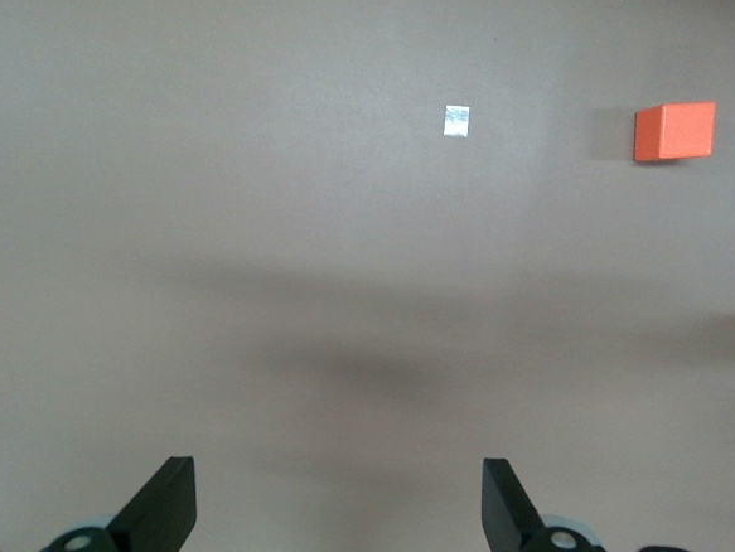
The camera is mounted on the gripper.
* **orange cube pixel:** (675, 131)
